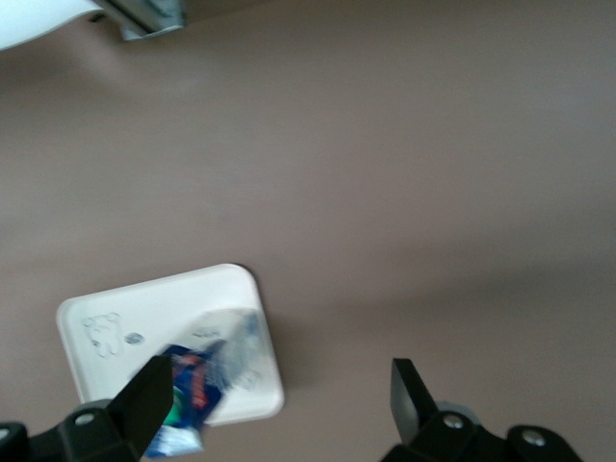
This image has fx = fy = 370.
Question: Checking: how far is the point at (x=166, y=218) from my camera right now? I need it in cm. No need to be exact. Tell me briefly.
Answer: The camera sees the point at (x=166, y=218) at a depth of 52 centimeters.

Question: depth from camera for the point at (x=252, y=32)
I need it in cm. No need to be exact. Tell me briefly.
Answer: The camera sees the point at (x=252, y=32) at a depth of 48 centimeters.

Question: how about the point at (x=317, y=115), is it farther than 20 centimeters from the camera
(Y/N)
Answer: Y

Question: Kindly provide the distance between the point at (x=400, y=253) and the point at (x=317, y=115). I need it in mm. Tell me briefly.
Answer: The distance separating the point at (x=400, y=253) and the point at (x=317, y=115) is roughly 209 millimeters.

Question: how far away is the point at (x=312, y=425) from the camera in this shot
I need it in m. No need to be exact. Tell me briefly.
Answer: From the lens, the point at (x=312, y=425) is about 0.52 meters away.

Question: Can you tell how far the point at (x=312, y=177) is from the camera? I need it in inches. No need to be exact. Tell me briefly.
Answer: From the viewpoint of this photo, the point at (x=312, y=177) is 19 inches away.

